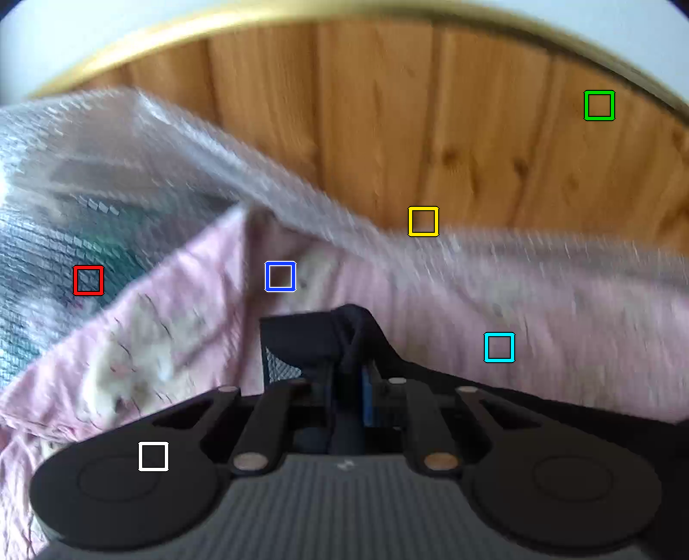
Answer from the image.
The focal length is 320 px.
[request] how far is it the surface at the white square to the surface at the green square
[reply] 0.330 m
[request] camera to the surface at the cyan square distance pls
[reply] 0.221 m
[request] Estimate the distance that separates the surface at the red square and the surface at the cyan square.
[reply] 0.390 m
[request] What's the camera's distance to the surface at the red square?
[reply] 0.247 m
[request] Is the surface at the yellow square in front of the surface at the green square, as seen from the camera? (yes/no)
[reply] no
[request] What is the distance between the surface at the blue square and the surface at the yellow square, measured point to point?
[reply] 0.146 m
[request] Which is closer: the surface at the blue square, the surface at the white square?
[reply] the surface at the white square
